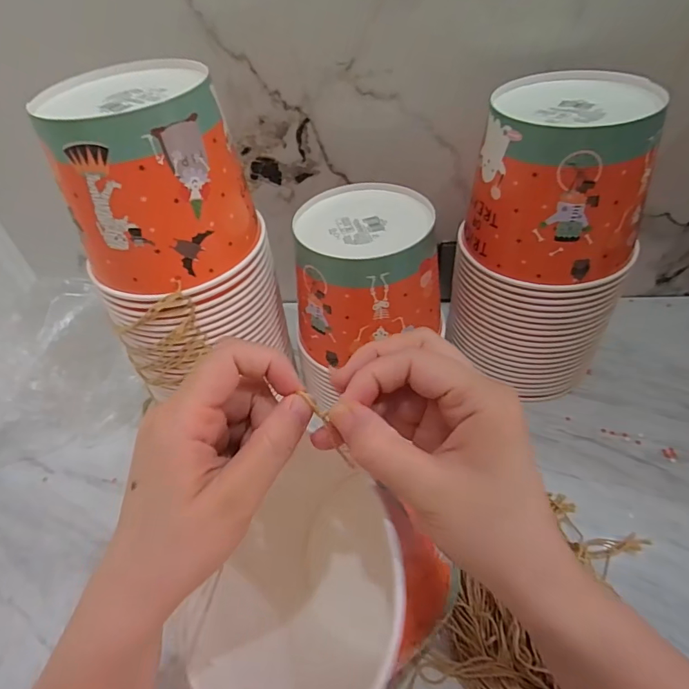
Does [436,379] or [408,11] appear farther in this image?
[408,11]

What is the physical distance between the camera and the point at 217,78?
477mm

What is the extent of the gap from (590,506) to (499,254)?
0.251m

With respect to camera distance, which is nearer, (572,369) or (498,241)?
(498,241)

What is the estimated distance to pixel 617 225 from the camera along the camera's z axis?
1.287 feet

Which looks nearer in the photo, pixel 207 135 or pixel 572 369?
pixel 207 135

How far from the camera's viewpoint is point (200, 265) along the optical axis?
0.369 meters

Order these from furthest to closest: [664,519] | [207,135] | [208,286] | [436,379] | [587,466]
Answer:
[587,466] > [664,519] > [208,286] > [207,135] > [436,379]

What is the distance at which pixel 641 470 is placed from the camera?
47.0 cm

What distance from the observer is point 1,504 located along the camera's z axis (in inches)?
19.04

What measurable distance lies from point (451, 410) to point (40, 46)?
1.763 feet

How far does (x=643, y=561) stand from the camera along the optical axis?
409 mm

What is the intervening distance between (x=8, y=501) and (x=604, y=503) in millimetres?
599

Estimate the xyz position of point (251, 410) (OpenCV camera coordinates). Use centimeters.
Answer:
(-4.7, 3.3, 23.4)

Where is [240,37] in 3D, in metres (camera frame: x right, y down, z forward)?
(-0.103, -0.301, 0.451)

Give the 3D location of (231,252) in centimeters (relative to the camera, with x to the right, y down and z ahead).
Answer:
(-9.5, -7.6, 38.4)

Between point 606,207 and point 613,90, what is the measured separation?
0.098 metres

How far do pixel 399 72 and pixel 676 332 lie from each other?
1.402ft

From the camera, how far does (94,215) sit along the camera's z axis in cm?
33.5

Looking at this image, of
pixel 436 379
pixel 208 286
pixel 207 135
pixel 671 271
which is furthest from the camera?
pixel 671 271

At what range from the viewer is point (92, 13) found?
437mm

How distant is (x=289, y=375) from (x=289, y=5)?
39.7cm

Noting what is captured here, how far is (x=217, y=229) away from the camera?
36.7 cm
